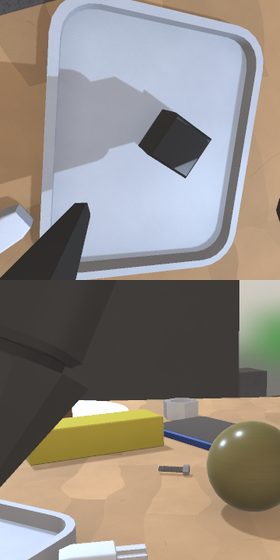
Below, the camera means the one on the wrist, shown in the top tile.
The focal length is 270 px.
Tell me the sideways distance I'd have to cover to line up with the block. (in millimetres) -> 3 millimeters left.
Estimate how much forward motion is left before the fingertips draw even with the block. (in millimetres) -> 35 millimeters.
